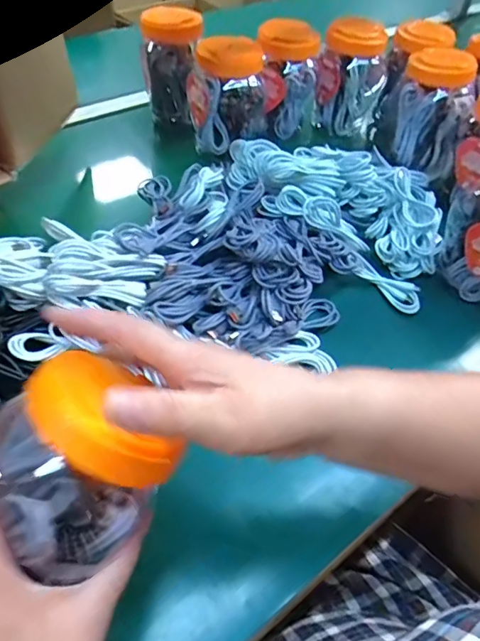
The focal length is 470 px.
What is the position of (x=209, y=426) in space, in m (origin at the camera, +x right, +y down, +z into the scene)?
(-0.014, 0.049, 0.219)

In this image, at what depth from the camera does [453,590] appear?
18.17 inches

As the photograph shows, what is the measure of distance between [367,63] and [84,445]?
2.469 feet

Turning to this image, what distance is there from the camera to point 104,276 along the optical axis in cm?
48.0

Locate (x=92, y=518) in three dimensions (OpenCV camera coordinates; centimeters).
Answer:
(-7.9, 10.6, 25.2)

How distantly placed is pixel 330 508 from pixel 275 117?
631mm

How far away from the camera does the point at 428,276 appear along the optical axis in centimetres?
60.1

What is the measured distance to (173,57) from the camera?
2.405 feet

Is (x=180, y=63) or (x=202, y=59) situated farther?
(x=180, y=63)

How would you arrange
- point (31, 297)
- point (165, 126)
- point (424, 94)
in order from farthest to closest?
1. point (165, 126)
2. point (424, 94)
3. point (31, 297)

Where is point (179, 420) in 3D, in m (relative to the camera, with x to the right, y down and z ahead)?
(-0.027, 0.045, 0.211)

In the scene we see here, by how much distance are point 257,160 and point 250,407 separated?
47.1 centimetres

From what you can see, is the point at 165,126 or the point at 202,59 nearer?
the point at 202,59

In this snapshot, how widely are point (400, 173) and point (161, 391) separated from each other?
0.57 metres

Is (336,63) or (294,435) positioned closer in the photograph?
(294,435)

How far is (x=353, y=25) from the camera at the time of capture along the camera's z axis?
0.72 m

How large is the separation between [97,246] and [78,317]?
23.9 centimetres

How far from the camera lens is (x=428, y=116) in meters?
0.70

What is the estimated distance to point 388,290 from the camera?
58.3 centimetres

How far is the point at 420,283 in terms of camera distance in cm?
59.7

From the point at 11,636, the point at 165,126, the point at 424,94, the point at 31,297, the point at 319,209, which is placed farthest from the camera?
the point at 165,126

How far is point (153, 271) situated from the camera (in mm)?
507

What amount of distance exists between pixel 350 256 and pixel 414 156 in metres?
0.29
